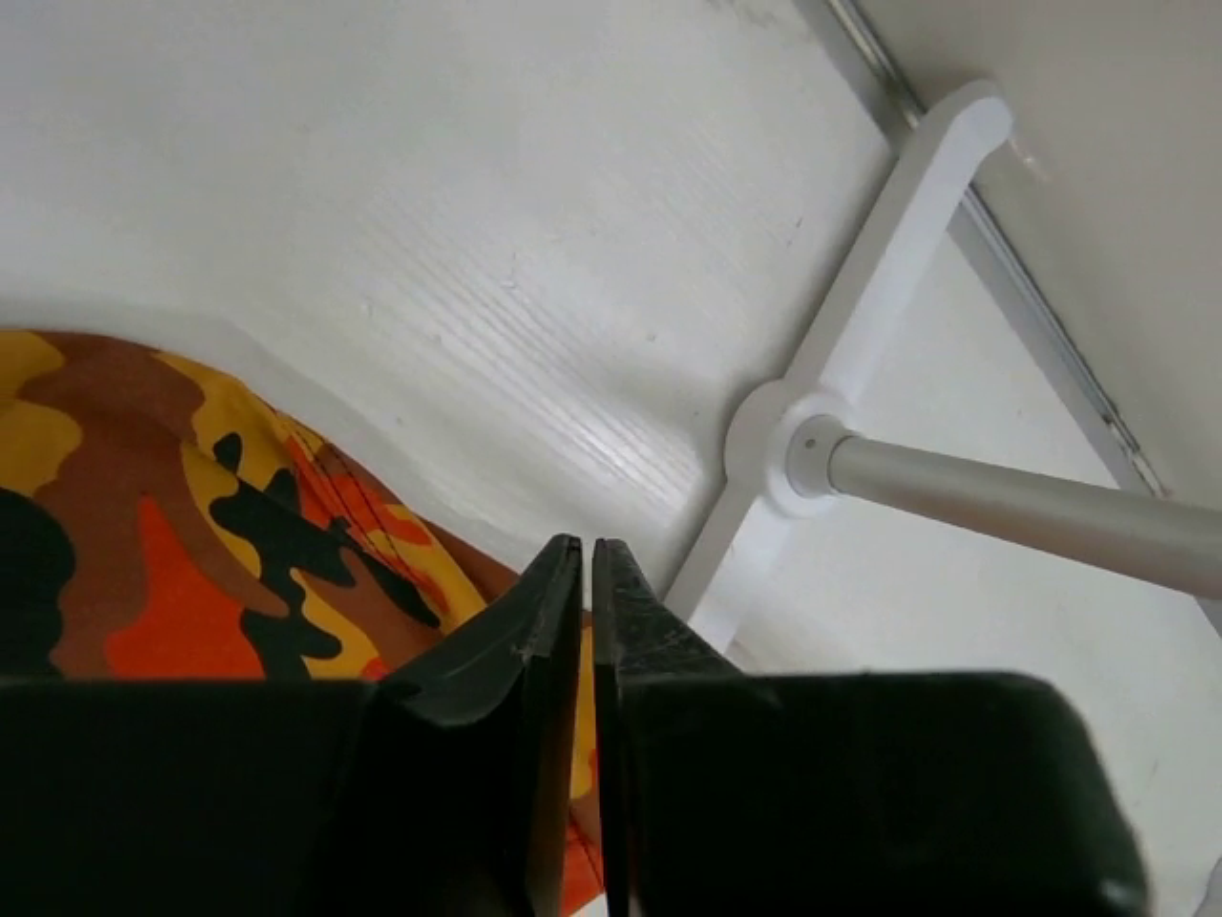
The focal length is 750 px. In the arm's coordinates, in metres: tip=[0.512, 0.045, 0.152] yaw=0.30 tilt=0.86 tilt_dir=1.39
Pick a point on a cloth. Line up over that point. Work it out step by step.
Cloth: at (193, 535)
Going straight down, the gripper lands at: (423, 464)
Error right in the picture ≈ -0.073 m
Error up in the picture ≈ -0.017 m
Picture right, in the arm's axes = (cos(yaw), sin(yaw)) = (cos(0.30), sin(0.30)) = (0.955, 0.296)
Picture up, in the arm's axes = (-sin(yaw), cos(yaw)) = (-0.296, 0.955)
Move = error right × picture right + error up × picture up = -0.073 × (0.955, 0.296) + (-0.017) × (-0.296, 0.955) = (-0.065, -0.038) m
New position = tip + move = (0.512, 0.045) + (-0.065, -0.038) = (0.447, 0.007) m
Distance to move = √((-0.065)² + (-0.038)²) = 0.075 m
Lined up already (within 0.02 m)? 0.075 ≥ 0.02, so no
